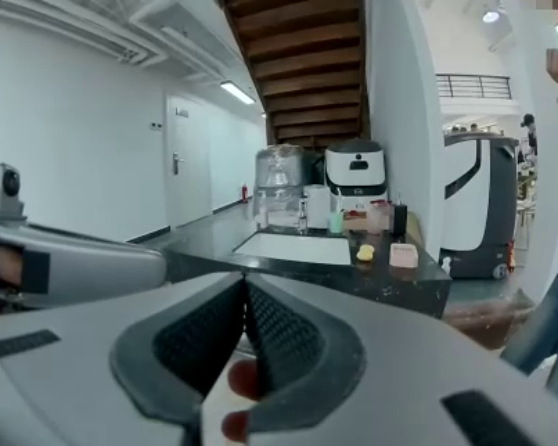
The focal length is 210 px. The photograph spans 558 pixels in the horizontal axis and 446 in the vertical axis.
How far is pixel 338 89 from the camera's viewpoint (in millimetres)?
2160

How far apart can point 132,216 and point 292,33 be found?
108.81 inches

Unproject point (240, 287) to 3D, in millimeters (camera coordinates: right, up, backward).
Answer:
(-19, -34, -108)

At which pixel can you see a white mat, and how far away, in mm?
[297,250], 857 mm

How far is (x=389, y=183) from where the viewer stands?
186.2 centimetres

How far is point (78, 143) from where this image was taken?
4.567 feet

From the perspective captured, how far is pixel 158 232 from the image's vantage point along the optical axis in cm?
264.7

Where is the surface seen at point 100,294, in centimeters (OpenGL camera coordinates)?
(-8.3, -3.9, -8.0)

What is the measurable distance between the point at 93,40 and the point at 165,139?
5.148ft

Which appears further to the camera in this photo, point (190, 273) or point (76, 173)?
point (76, 173)

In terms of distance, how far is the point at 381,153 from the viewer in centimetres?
175.5

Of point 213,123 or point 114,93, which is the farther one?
point 213,123

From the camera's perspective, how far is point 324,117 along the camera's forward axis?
255.4 centimetres

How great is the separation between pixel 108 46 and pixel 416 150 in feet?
10.037

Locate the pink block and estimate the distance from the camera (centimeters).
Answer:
(403, 255), 65.5 centimeters

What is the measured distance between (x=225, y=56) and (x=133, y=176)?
207.4 cm

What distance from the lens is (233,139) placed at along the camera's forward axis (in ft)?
13.935

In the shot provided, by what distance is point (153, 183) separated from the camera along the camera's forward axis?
243.1cm

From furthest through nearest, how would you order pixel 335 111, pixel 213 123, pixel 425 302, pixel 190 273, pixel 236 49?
1. pixel 213 123
2. pixel 335 111
3. pixel 236 49
4. pixel 190 273
5. pixel 425 302
